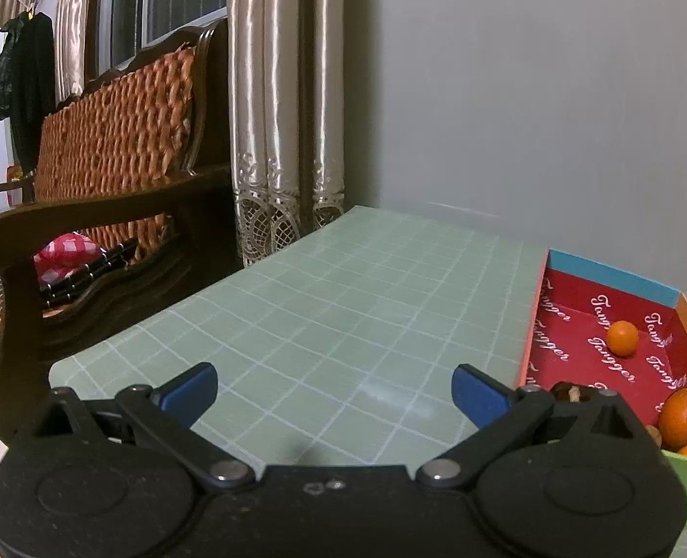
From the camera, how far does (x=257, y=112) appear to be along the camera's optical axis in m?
0.538

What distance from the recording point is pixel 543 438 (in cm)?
8.1

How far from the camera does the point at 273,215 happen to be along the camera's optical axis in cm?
59.0

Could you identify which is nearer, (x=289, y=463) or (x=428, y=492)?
(x=428, y=492)

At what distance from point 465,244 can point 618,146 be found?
300mm

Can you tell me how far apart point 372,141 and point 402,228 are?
0.659ft

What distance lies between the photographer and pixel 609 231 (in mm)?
451

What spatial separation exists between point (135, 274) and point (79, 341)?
6.72 inches

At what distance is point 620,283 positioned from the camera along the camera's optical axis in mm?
283

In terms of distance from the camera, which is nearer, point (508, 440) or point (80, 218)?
point (508, 440)

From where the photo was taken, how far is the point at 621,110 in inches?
14.69

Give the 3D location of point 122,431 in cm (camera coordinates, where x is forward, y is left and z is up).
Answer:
(7.8, 6.0, -4.1)

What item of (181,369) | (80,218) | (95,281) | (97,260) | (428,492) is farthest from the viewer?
(97,260)

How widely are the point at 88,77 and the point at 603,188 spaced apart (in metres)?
1.899

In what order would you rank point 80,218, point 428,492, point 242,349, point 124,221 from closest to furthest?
point 428,492 → point 242,349 → point 80,218 → point 124,221

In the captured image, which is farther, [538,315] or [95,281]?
[95,281]

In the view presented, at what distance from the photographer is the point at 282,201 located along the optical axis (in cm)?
57.6

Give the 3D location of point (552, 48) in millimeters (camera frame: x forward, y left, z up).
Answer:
(394, -318, 349)

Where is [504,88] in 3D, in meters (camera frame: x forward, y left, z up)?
(0.465, -0.251, 0.296)

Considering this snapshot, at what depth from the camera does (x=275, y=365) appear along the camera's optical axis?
0.254 m

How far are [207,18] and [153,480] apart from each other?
113.4cm

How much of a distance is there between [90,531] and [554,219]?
0.610 meters

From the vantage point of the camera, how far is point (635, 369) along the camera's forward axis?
0.232 m
